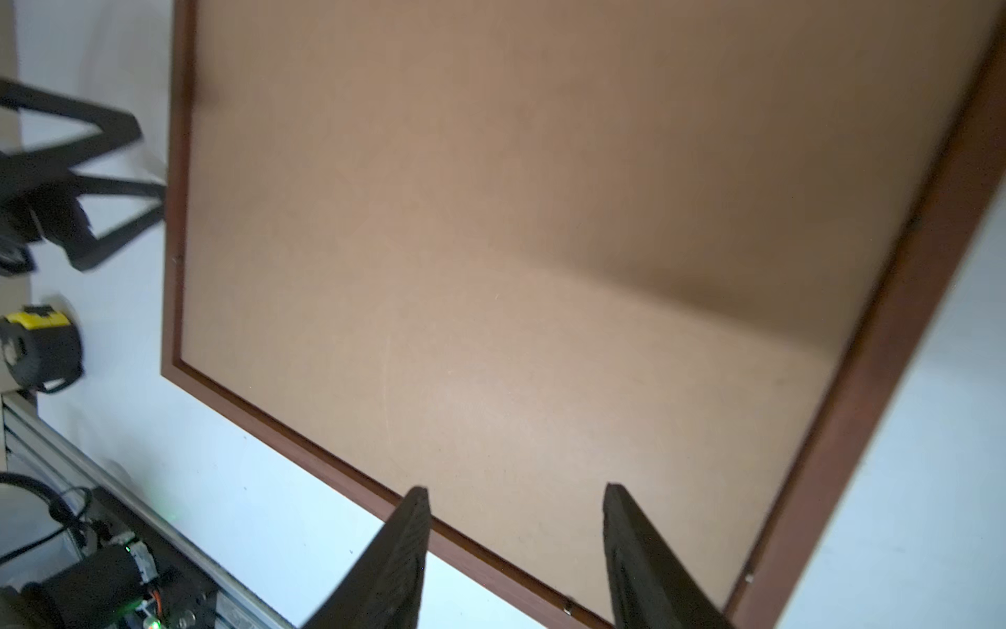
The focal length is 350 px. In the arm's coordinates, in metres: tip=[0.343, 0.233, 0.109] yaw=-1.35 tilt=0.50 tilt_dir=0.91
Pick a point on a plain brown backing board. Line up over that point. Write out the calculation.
Plain brown backing board: pixel (913, 286)
Where the gripper would land: (570, 395)
Offset right in the picture ≈ 0.128 m
Offset up in the picture ≈ 0.054 m
Picture right, in the arm's axes = (cos(yaw), sin(yaw)) = (cos(-1.35), sin(-1.35)) = (0.219, -0.976)
Picture up, in the arm's axes = (-sin(yaw), cos(yaw)) = (0.976, 0.219)
Move = offset right · picture right + offset up · picture up = 0.128 · (0.219, -0.976) + 0.054 · (0.976, 0.219) = (0.081, -0.113) m
New position = tip + move = (0.343, 0.233) + (0.081, -0.113) = (0.424, 0.120) m
Length of the move = √(0.081² + (-0.113)²) = 0.139 m
Lined up before the move (within 0.02 m)? 0.139 ≥ 0.02, so no
